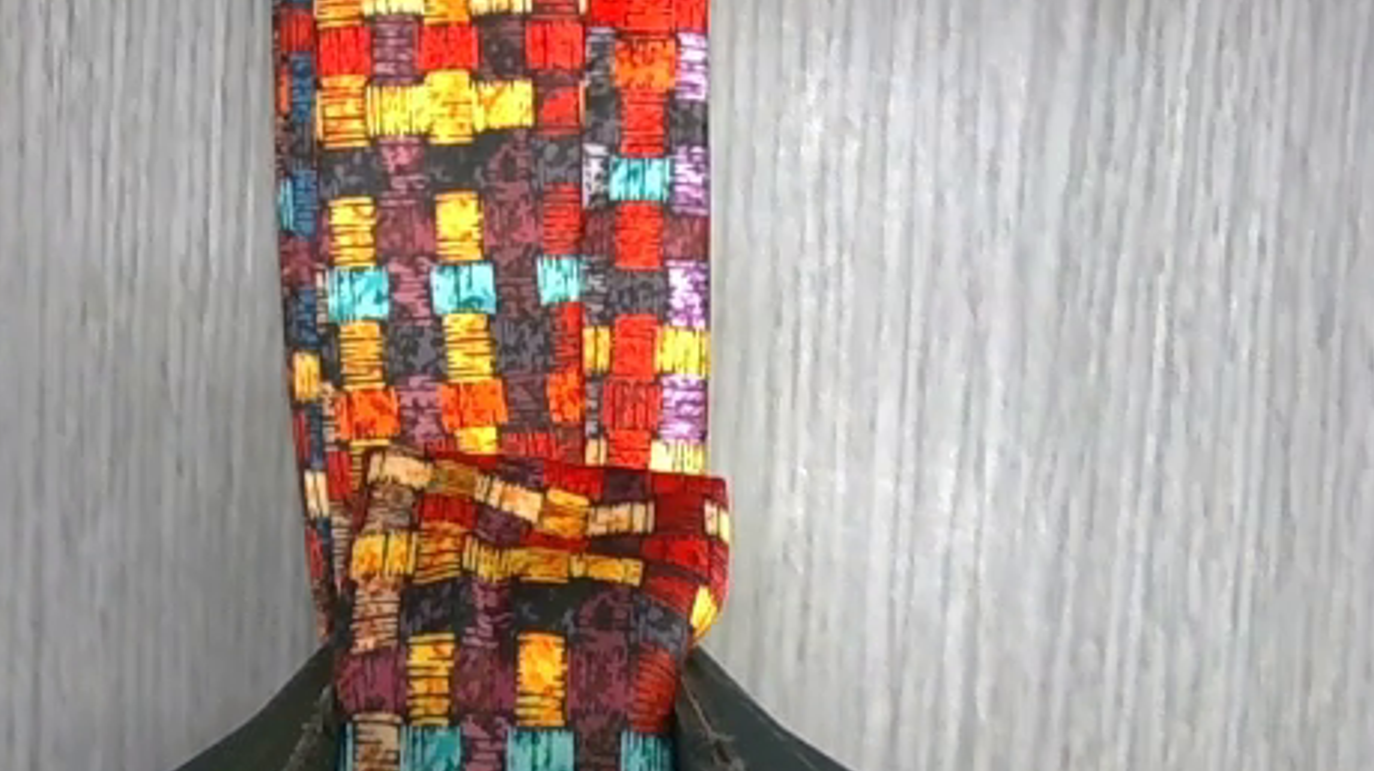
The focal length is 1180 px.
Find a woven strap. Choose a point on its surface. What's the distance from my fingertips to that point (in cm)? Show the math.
Where the fingertips would meet: pixel (520, 655), depth ≈ 14.9 cm
Woven strap: pixel (494, 64), depth ≈ 14.3 cm
Forward = object depth − fingertip depth = 14.3 − 14.9 = -0.6 cm
Right of the fingertips ≈ -0.3 cm
Down from the fingertips ≈ -7.3 cm
Total distance = √(forward² + right² + down²) = √((-0.6)² + (-0.3)² + (-7.3)²) = 7.3 cm
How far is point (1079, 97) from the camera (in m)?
0.151
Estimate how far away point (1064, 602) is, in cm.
15.3
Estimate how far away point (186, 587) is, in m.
0.153
